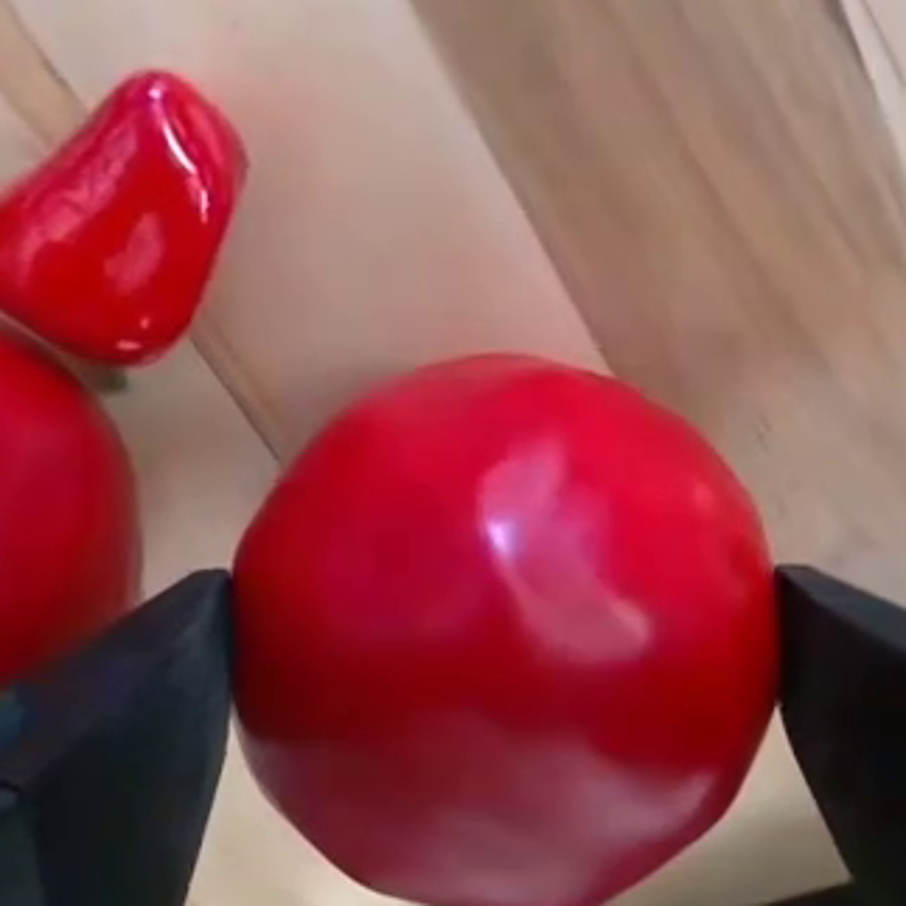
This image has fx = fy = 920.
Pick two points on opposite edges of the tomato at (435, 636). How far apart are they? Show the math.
Real span: about 5.8 cm
Edges: (239, 636), (775, 636)
Span in pixels = 775 - 239 = 536 px
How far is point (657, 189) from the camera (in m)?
0.12
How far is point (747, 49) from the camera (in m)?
0.11
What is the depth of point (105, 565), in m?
0.11
